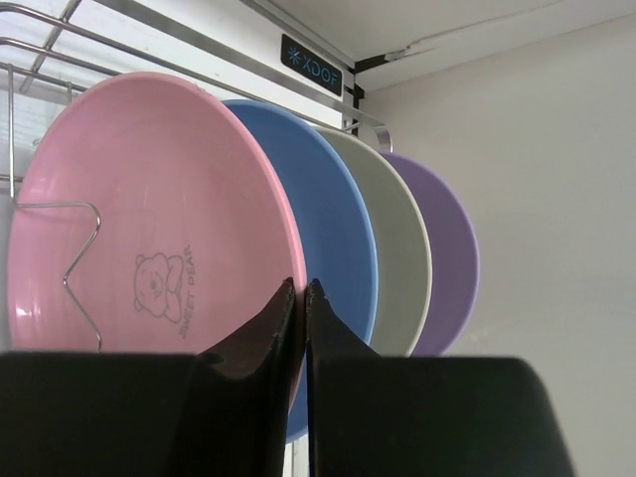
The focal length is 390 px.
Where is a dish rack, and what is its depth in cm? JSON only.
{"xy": [173, 32], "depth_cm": 31.2}
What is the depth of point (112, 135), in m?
0.193
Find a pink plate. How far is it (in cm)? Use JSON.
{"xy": [195, 247], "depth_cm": 18.4}
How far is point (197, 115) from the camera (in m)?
0.164
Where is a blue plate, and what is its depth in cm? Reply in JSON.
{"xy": [325, 199], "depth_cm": 20.0}
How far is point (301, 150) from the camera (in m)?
0.202
